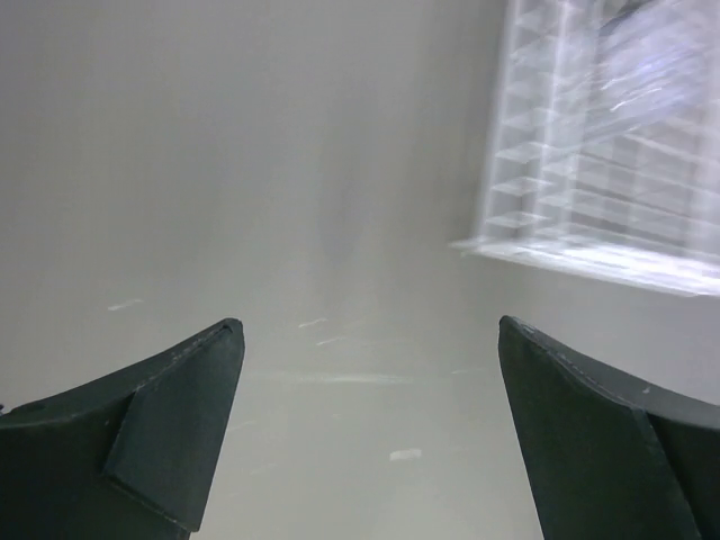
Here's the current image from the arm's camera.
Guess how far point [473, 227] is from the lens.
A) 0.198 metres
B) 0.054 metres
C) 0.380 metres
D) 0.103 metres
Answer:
C) 0.380 metres
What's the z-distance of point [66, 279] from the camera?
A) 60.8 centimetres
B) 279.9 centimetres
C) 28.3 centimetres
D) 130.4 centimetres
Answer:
C) 28.3 centimetres
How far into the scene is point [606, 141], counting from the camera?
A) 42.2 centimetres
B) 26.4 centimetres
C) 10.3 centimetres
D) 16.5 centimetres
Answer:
A) 42.2 centimetres
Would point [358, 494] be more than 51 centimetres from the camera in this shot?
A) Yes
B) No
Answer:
B) No
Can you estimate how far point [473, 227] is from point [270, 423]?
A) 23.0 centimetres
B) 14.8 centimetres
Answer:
A) 23.0 centimetres
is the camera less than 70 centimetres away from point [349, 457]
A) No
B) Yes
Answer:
B) Yes
